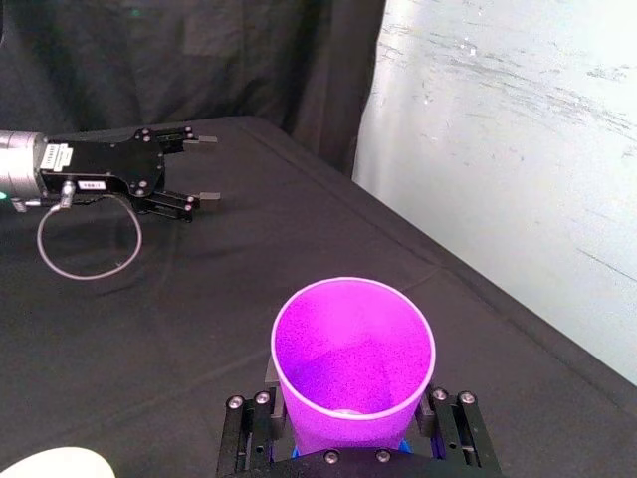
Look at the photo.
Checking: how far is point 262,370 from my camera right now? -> Approx. 33 cm.
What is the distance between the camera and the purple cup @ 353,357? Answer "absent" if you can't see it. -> Approx. 18 cm.
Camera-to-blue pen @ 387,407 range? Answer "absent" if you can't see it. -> absent
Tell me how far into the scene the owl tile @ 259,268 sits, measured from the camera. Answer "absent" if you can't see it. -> absent
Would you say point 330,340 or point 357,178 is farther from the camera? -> Point 357,178.
